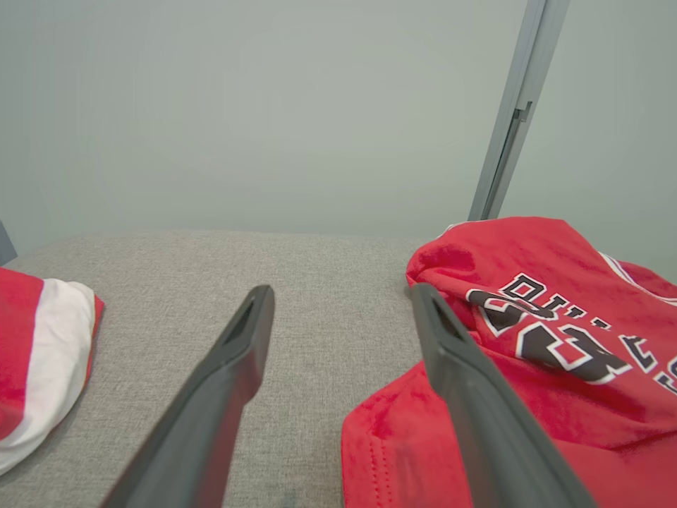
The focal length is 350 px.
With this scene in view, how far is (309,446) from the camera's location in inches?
7.06

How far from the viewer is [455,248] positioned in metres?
0.285

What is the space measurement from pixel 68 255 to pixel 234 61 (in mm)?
372

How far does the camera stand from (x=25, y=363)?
18.2 cm

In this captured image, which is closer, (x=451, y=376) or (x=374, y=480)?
(x=451, y=376)

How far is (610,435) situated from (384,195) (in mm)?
535

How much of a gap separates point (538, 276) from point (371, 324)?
15.8cm

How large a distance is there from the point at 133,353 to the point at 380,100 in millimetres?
513

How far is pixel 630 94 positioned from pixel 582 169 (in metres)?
0.147

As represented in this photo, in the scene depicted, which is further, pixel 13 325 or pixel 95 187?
pixel 95 187

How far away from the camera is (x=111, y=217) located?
66.0cm

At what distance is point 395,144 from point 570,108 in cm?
32.2

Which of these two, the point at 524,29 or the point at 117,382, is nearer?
the point at 117,382

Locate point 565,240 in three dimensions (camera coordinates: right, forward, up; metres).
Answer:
(0.212, 0.315, 0.012)

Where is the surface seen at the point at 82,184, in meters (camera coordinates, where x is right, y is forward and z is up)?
(-0.457, 0.625, 0.124)

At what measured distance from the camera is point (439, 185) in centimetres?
65.3

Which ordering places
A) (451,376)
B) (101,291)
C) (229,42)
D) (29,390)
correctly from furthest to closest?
(229,42) → (101,291) → (29,390) → (451,376)

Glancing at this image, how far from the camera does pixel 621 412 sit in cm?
17.2

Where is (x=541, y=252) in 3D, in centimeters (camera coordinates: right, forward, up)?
(18.3, 30.7, 0.1)

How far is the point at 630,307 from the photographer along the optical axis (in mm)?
275

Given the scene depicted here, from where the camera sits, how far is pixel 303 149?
24.05 inches

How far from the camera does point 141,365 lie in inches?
8.65

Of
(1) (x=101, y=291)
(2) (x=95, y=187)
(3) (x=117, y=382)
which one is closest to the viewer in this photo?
(3) (x=117, y=382)
